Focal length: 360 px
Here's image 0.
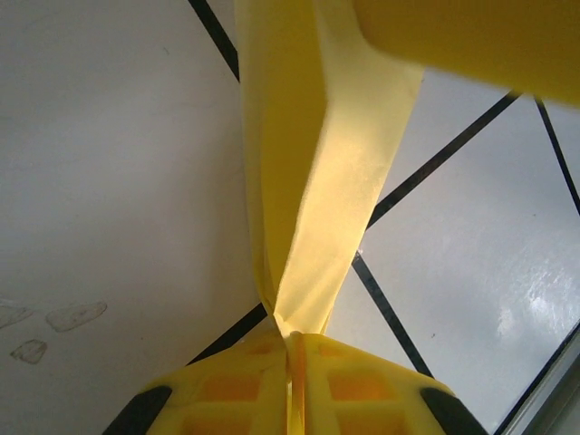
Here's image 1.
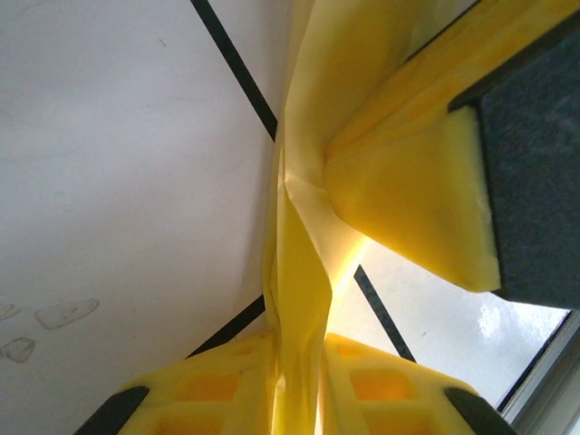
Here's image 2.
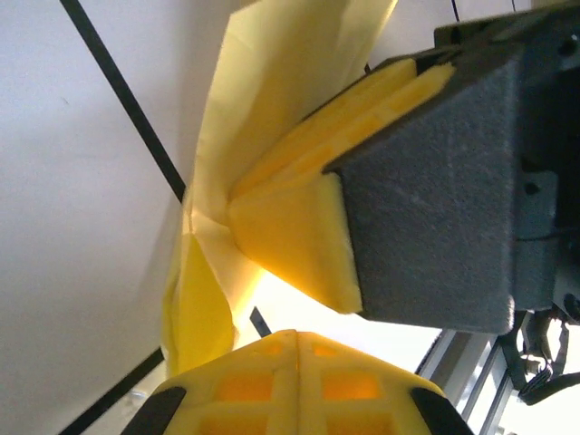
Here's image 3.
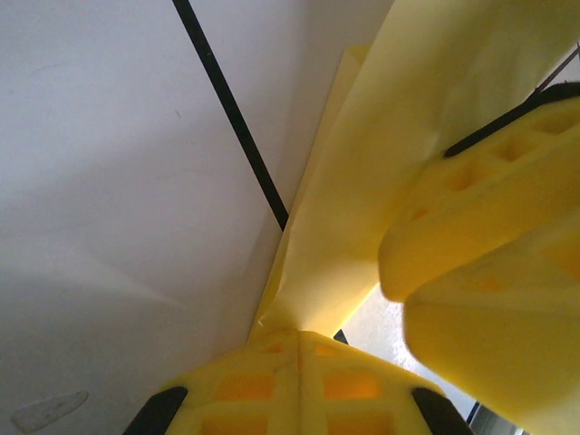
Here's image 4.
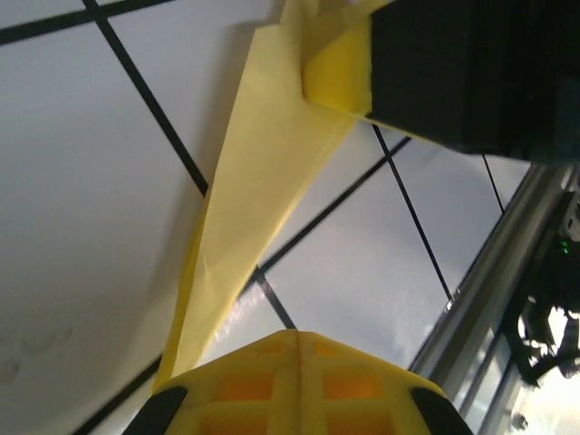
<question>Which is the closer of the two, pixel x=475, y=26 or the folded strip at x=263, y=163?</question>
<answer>Pixel x=475, y=26.</answer>
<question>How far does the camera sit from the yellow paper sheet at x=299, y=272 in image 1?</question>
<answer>~9.2 cm.</answer>
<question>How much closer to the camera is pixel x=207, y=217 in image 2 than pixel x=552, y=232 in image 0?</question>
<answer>4.2 cm.</answer>
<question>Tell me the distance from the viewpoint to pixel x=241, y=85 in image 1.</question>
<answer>~8.9 cm.</answer>
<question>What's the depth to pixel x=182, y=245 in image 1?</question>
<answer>~8.4 cm.</answer>
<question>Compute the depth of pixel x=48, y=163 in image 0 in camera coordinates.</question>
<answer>~7.4 cm.</answer>
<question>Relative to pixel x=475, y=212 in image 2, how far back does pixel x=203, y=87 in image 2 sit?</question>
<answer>~3.7 cm.</answer>
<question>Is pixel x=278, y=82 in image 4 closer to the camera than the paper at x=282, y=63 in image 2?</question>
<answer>No.</answer>
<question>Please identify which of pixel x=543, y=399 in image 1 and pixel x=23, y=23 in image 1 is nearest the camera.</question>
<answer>Pixel x=23, y=23 in image 1.</answer>
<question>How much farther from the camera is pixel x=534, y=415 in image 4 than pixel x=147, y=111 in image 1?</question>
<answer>19.9 cm.</answer>
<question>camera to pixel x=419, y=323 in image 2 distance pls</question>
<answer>~7.9 cm.</answer>
